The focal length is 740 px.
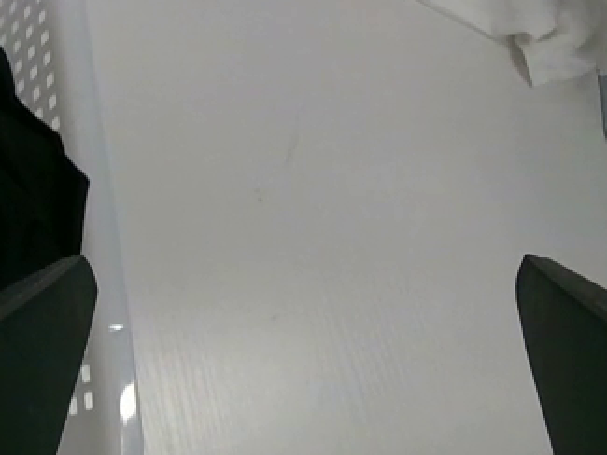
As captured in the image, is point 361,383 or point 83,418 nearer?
point 83,418

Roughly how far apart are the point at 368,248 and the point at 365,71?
13.3cm

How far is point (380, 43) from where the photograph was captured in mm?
535

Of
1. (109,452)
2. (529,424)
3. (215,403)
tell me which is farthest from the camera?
(529,424)

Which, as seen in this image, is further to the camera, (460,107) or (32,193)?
(460,107)

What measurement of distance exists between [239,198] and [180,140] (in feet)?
0.163

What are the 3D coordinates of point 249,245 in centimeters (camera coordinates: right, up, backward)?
(-3.2, -1.0, -43.8)

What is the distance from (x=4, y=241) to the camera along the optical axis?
0.252m

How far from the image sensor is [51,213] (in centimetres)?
28.2

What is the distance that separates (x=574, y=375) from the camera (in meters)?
0.120

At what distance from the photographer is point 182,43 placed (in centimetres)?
45.7

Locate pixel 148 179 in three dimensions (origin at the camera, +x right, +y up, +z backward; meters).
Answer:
(-0.089, 0.028, -0.421)

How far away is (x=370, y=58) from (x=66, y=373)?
0.429m

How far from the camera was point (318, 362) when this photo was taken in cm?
43.6

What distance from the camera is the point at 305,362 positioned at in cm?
43.2

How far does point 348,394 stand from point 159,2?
26.9cm

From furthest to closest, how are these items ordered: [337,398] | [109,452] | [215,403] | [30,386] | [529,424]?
[529,424], [337,398], [215,403], [109,452], [30,386]

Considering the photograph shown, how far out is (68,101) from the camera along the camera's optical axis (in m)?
0.301

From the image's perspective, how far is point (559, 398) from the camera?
12.8 cm

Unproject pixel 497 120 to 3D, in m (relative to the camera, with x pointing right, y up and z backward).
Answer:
(0.152, 0.085, -0.570)

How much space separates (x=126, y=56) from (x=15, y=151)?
0.183m

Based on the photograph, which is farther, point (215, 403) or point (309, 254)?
point (309, 254)

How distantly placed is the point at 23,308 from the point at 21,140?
0.590ft
